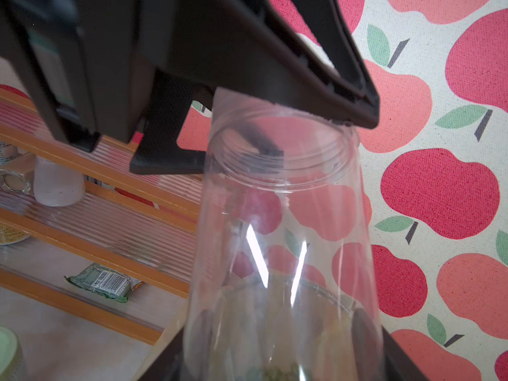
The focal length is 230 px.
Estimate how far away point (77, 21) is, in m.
0.047
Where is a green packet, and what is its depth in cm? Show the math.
Location: (102, 279)
Opposite edges: (80, 272), (130, 292)
Size in the image = √((130 − 80)² + (292 − 272)²) = 54 px
Actual size ≈ 10.5 cm
Depth = focal length × actual size / size in the image = 230 × 10.5 / 54 = 44.7 cm
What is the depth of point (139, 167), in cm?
9.6
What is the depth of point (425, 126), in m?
0.399
